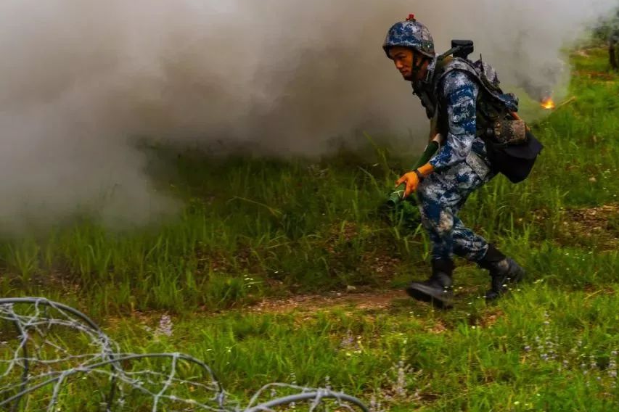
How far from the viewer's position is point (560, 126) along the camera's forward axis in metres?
8.27

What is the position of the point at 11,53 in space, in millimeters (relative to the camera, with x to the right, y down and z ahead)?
(-1931, -988, 5539)

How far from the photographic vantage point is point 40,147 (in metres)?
6.03

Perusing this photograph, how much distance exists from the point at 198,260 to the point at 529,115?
12.7 ft

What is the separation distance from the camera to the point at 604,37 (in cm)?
1158

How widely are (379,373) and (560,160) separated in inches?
159

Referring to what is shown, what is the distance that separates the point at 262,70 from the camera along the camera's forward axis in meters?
6.39

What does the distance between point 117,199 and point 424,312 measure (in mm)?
2530

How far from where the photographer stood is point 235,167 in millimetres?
6824

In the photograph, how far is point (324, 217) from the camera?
6.19 metres

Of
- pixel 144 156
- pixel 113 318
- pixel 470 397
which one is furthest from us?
pixel 144 156

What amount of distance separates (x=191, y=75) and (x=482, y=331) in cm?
298

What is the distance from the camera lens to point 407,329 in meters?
4.64

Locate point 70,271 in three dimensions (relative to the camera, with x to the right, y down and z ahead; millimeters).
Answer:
(-1566, 430, 5554)

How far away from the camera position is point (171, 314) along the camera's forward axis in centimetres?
520

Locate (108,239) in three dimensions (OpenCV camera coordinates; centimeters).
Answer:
(-136, 23, 573)

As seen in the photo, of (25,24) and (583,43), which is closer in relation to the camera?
(25,24)

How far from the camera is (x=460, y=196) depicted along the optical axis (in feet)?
16.2

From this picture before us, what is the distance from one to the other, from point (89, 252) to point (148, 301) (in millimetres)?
602

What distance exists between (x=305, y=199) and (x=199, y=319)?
5.26 ft

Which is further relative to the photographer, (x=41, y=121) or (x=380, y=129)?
(x=380, y=129)

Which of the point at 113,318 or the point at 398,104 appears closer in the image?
the point at 113,318

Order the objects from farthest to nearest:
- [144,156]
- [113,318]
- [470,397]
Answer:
[144,156], [113,318], [470,397]
